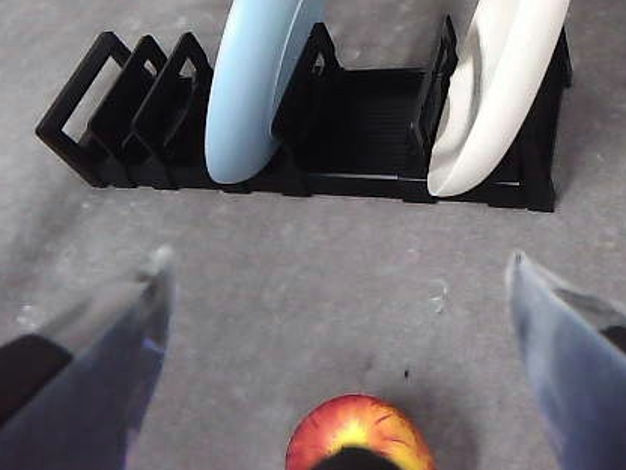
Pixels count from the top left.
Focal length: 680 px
What's the depth of the apple near (360, 421) in this frame in centimeters? Roughly is fine.
=> Around 33 centimeters.
to point at the apple near (360, 421) how must the gripper move in left right and up down
Report lengths in centimeters. Roughly is fine.
=> Translate 1 centimeter right and 18 centimeters down.
